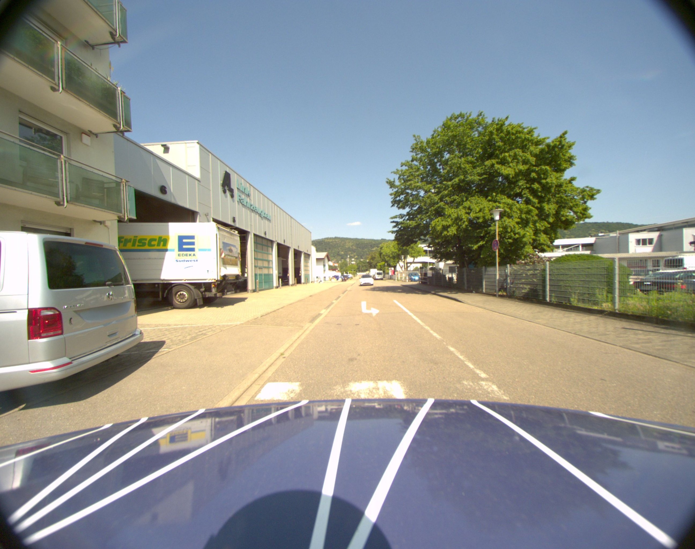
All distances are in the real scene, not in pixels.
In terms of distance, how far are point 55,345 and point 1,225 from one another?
6.13m

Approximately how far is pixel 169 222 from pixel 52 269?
41.3 ft

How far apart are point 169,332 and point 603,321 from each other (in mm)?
12255

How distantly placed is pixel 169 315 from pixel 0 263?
8.21 meters

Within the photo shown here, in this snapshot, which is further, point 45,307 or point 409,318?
point 409,318

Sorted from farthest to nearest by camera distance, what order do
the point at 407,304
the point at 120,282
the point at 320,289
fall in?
the point at 320,289 > the point at 407,304 > the point at 120,282

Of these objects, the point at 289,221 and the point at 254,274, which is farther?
the point at 289,221

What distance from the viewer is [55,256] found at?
9.19 feet

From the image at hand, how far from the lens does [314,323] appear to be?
8.42 meters

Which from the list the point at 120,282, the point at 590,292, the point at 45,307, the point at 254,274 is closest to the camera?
the point at 45,307

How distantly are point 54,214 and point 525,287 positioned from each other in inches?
654

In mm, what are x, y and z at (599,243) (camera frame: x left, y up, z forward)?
(-57544, 7828, 56100)

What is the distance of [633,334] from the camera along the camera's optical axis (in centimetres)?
574

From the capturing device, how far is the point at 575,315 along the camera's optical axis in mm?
8007

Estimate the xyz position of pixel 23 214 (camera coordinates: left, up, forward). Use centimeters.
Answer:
(808, 156, 606)

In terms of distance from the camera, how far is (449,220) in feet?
47.3

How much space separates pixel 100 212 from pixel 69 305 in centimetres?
575

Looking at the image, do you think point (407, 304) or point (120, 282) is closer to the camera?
point (120, 282)

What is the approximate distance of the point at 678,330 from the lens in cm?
540

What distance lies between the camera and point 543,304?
33.2ft

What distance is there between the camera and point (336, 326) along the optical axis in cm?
796

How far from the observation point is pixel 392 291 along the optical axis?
21.6 meters

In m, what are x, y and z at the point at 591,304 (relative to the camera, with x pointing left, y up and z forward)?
(-8.24, -0.92, 8.28)
